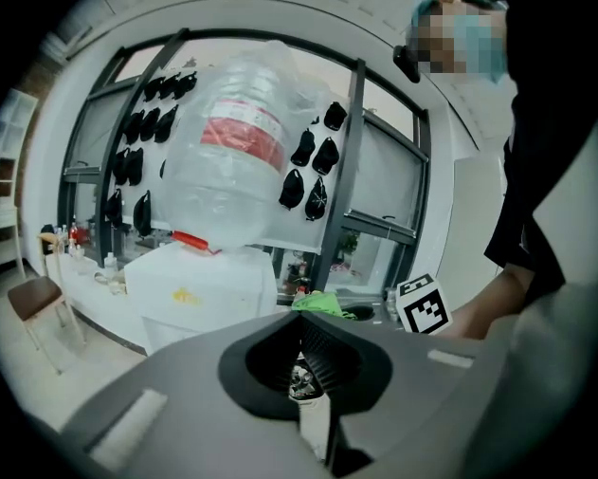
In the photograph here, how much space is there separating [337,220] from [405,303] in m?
0.766

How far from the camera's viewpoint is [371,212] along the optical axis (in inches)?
38.75

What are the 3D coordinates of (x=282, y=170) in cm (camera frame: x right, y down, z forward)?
(-4.0, -17.3, 33.6)

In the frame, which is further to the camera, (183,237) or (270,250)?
(270,250)

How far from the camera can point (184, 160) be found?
0.193m

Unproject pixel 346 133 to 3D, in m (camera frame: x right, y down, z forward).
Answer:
(0.329, -0.741, 0.839)

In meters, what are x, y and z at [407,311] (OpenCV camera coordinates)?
(0.134, 0.089, 0.142)

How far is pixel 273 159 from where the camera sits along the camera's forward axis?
0.268 metres

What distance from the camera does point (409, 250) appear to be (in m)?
1.155

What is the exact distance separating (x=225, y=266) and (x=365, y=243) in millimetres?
1120

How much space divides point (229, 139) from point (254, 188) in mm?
95

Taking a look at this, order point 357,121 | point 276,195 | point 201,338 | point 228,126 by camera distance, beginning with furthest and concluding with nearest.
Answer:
point 357,121 > point 276,195 > point 228,126 > point 201,338

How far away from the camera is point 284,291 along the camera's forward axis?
1.038 m

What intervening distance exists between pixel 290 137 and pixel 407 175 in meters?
1.262

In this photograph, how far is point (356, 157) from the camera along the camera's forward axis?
2.768ft

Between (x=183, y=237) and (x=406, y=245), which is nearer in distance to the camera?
(x=183, y=237)

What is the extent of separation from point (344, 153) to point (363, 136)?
0.258 metres

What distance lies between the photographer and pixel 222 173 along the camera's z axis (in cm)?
20.6

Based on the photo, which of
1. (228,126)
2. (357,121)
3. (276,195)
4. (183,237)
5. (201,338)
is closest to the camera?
(201,338)

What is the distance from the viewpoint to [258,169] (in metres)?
0.243

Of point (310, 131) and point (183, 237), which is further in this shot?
point (310, 131)

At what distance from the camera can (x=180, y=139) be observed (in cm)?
19.0

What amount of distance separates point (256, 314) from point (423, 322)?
25.1 cm
